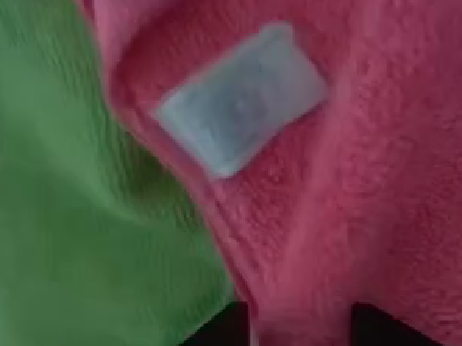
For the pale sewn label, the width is 0.019 m.
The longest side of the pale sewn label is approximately 0.032 m.
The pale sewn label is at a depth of 0.106 m.
